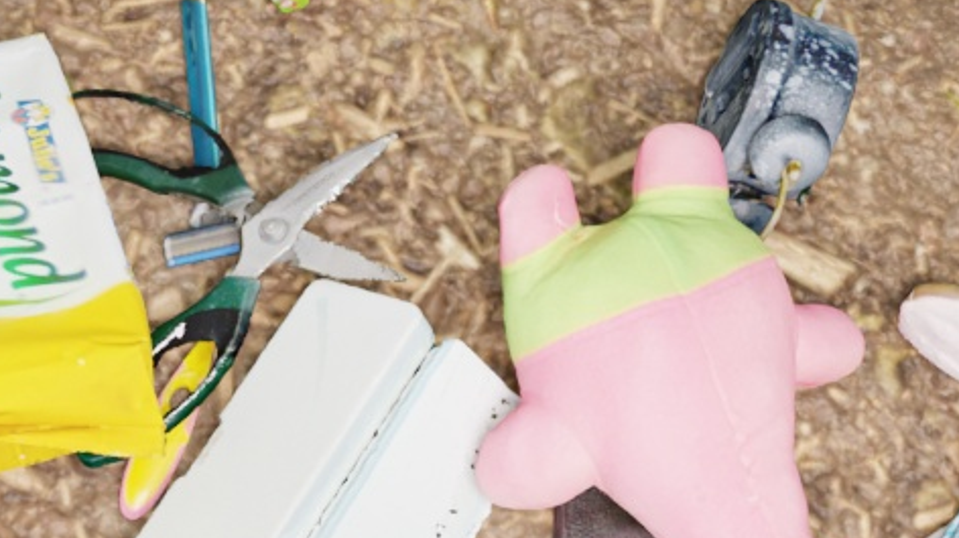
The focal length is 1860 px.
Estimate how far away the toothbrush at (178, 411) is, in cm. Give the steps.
Edges: (243, 279), (121, 514)
Actual span parallel to the image plane ≈ 12.0 cm
Span in the image = √((243 − 121)² + (514 − 279)²) = 265 px
Distance from the camera = focal length × actual span / span in the image = 1860 × 12.0 / 265 = 84.2 cm
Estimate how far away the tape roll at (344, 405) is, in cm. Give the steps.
Edges: (377, 305), (247, 499)
Actual span parallel to the image plane ≈ 10.7 cm
Span in the image = √((377 − 247)² + (499 − 305)²) = 234 px
Distance from the camera = focal length × actual span / span in the image = 1860 × 10.7 / 234 = 85.1 cm
